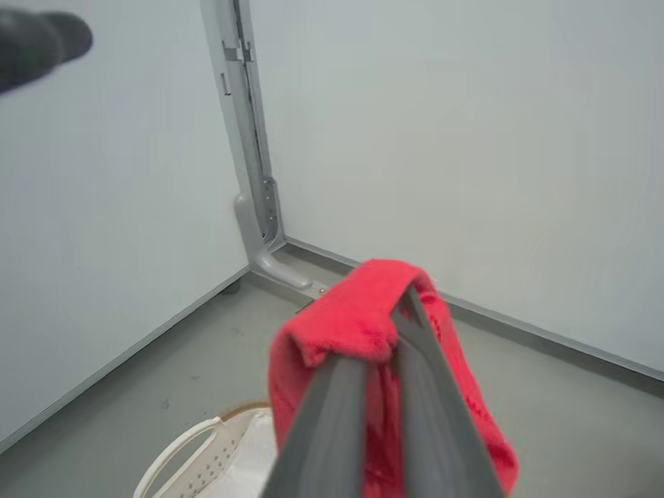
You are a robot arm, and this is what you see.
**Question:** What's the range from the camera to the point at column 126, row 243? In centimetres, please. Format: JSON
**Answer:** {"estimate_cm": 54.8}

**Question:** depth check: the point at column 407, row 351 vs the point at column 333, row 122, which is farther
Format: JSON
**Answer:** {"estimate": "point at column 333, row 122"}

**Question:** Can you tell how far the point at column 225, row 476 is from the camera? In centimetres, please. Format: JSON
**Answer:** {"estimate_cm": 44.7}

**Question:** need distance the point at column 187, row 473 to the point at column 333, row 122
In centimetres, please. Format: JSON
**Answer:** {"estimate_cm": 56.6}

